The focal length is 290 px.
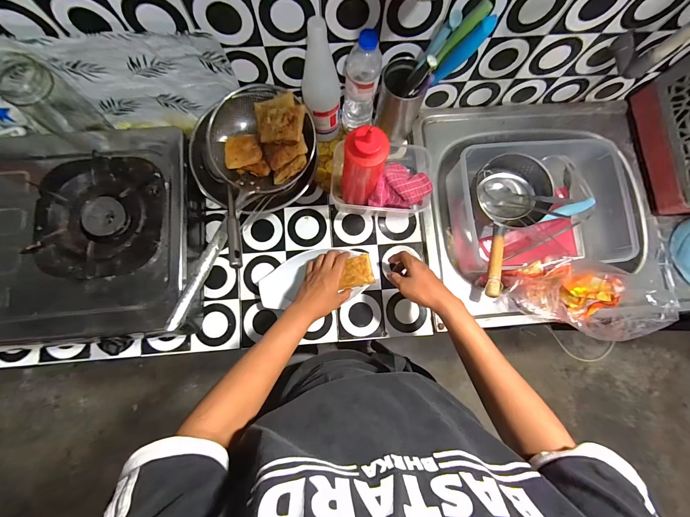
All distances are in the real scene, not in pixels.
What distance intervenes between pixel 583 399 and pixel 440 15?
1.648 meters

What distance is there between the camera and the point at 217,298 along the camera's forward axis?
0.615 m

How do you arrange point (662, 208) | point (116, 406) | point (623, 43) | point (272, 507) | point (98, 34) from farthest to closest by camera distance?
1. point (116, 406)
2. point (662, 208)
3. point (623, 43)
4. point (98, 34)
5. point (272, 507)

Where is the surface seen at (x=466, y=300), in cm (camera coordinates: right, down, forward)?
(25.9, 8.8, 62.6)

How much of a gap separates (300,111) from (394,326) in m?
0.461

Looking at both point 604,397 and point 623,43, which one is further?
point 604,397

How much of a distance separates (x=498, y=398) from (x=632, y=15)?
647 mm

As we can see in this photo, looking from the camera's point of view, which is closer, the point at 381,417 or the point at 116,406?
the point at 381,417

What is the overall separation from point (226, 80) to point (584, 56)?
68.9cm

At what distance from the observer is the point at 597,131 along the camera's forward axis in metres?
0.693

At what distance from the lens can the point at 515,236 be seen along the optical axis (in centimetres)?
71.5

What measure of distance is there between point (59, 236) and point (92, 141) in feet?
0.738

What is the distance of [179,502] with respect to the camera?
23.3cm

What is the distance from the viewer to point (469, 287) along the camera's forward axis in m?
0.628

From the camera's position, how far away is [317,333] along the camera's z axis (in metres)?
0.609

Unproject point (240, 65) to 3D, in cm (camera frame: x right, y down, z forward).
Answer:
(-19.1, -35.3, 53.7)

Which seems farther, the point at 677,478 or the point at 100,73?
the point at 677,478

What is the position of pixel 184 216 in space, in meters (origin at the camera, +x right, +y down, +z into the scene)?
(-0.291, -0.076, 0.532)

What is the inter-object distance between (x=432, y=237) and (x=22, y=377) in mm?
1700

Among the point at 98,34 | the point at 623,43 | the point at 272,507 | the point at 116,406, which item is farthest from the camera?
the point at 116,406

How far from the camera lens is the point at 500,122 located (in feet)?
2.242

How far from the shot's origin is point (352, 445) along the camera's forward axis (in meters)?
0.275

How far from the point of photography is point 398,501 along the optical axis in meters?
0.210
